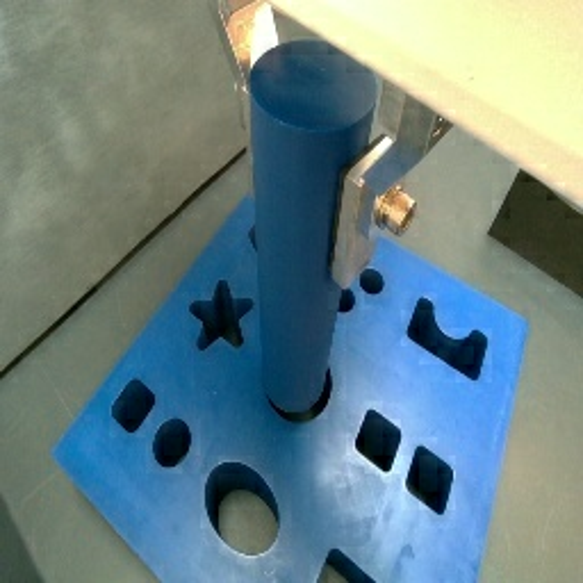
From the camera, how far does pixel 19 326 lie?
28.9 cm

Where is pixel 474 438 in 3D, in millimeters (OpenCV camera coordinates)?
(116, 66, 216)

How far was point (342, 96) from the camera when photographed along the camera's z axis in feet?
0.355

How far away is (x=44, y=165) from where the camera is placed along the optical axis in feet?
0.970

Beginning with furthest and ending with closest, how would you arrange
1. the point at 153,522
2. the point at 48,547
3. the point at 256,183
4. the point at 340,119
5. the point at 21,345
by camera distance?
the point at 21,345 > the point at 48,547 > the point at 153,522 > the point at 256,183 > the point at 340,119

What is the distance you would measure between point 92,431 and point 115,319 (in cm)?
11.0

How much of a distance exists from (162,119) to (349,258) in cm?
29.5

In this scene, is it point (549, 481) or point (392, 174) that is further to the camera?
point (549, 481)

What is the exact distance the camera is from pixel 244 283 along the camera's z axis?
268mm

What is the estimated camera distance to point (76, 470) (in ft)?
0.679

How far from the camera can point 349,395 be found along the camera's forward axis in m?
0.228

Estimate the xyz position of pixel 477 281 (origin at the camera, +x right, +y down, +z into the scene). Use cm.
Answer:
(18.1, -0.9, 33.3)

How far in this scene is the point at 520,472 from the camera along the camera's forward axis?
10.06 inches

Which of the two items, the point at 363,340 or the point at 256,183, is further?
the point at 363,340

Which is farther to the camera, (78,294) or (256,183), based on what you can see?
(78,294)

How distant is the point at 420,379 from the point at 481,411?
0.129ft

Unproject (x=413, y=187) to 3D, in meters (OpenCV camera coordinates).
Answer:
(0.141, -0.087, 0.389)

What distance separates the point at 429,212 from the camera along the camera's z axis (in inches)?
14.65

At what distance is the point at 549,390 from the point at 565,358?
0.104ft

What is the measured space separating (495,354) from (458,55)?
22.3 cm

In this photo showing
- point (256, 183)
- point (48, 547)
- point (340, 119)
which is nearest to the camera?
point (340, 119)

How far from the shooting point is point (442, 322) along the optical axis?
0.830 feet

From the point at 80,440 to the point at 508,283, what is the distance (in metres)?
0.361
